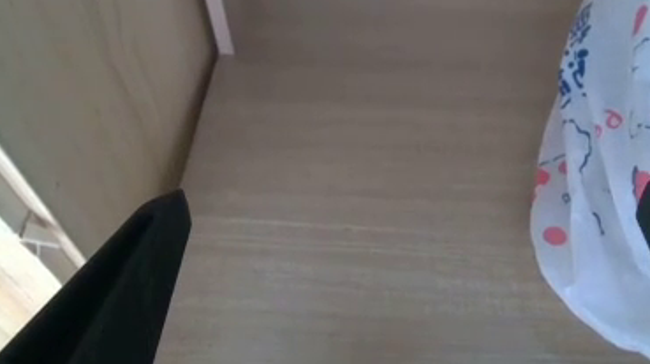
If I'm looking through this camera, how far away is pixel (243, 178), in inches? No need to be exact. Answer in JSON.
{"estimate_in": 19}
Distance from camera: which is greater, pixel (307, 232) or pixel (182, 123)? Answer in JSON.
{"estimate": "pixel (182, 123)"}
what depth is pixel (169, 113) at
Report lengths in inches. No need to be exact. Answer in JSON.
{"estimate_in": 20}
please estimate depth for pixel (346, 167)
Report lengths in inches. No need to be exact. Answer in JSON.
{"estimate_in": 19}
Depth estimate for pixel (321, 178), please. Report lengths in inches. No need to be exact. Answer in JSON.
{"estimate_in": 19}
